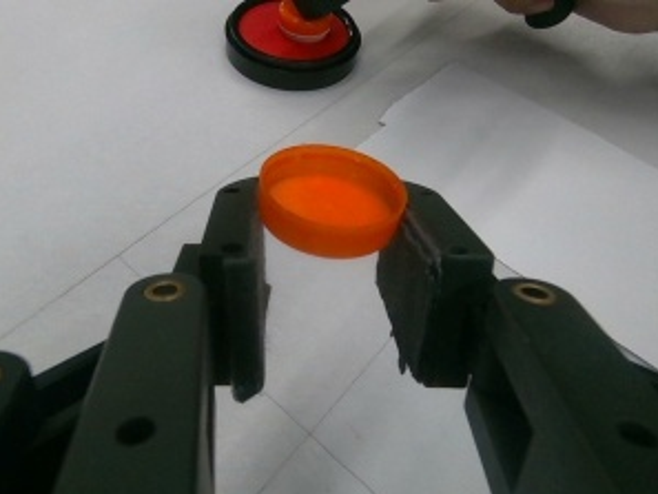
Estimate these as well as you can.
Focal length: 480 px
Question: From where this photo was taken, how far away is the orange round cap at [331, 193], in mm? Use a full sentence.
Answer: In this image, the depth of the orange round cap at [331, 193] is roughly 113 millimeters.

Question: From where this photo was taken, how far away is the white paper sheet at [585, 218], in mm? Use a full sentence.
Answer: In this image, the depth of the white paper sheet at [585, 218] is roughly 202 millimeters.

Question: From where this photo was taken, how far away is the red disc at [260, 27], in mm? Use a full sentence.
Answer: In this image, the depth of the red disc at [260, 27] is roughly 239 millimeters.

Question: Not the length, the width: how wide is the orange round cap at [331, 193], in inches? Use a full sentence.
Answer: Measured across, the orange round cap at [331, 193] comes to 1.3 inches.

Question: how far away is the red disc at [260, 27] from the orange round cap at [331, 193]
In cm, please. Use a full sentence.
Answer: The Euclidean distance from the orange round cap at [331, 193] to the red disc at [260, 27] measures 16.4 centimeters.

